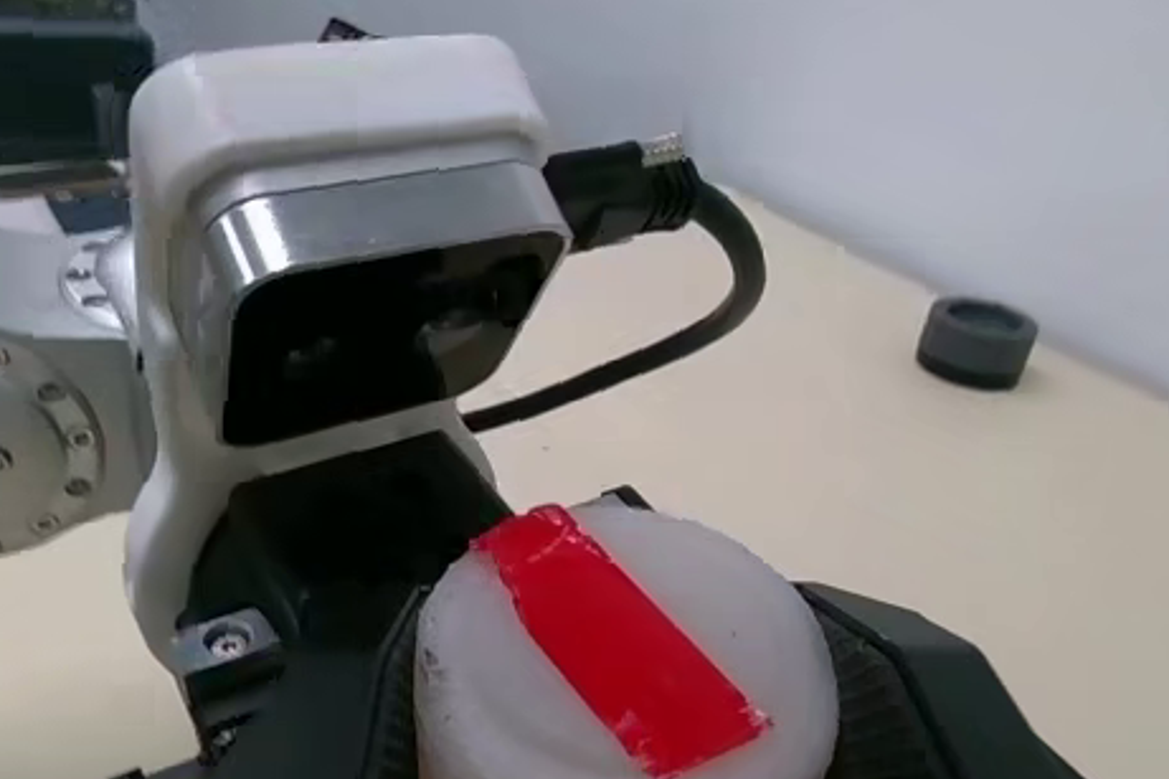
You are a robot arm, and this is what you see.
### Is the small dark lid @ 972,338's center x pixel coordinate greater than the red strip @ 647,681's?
yes

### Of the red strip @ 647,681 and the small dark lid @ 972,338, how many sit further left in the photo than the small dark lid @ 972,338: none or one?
one

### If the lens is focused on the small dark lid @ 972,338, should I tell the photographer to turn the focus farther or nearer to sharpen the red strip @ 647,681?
nearer

